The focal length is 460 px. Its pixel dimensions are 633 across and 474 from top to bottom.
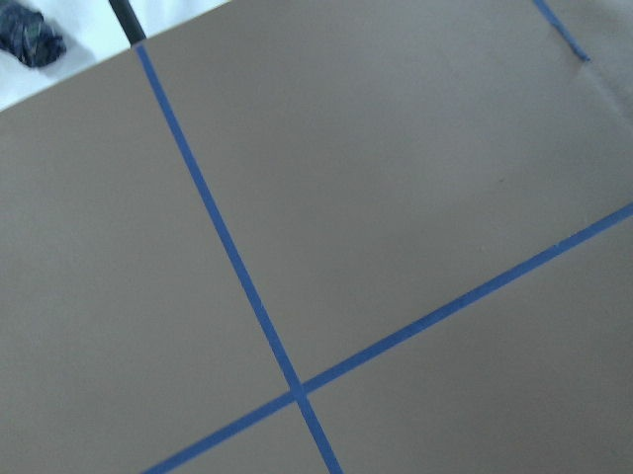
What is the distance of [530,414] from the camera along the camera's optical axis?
15.11 inches

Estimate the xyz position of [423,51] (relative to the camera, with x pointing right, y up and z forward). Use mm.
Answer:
(111, 196, 479)

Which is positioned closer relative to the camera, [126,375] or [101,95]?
[126,375]

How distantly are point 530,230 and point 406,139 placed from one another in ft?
0.476

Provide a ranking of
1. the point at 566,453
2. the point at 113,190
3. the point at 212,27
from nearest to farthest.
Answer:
the point at 566,453 < the point at 113,190 < the point at 212,27

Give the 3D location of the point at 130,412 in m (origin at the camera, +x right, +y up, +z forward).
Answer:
(-0.163, -0.151, 0.402)

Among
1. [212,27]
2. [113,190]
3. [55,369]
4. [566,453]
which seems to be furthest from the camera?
[212,27]

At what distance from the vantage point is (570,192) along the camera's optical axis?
17.01 inches

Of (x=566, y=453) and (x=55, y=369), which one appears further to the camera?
(x=55, y=369)

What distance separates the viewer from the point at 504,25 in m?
0.482

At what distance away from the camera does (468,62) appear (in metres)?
0.473

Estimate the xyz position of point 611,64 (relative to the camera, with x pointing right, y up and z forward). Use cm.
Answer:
(29.9, 17.8, 46.4)

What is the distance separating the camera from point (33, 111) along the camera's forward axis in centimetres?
48.6

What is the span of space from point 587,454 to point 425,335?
0.159 metres

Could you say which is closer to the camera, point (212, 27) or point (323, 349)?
point (323, 349)

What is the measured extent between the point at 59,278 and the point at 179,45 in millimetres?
272

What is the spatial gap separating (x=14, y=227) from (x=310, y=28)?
0.365 meters

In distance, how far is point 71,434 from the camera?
1.311 feet

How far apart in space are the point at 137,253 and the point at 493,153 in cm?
35.5

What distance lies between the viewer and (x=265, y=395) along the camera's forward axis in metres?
0.399

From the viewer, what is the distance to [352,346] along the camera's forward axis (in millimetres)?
406

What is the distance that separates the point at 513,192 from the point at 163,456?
0.394m

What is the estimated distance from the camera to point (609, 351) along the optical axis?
39.3 centimetres
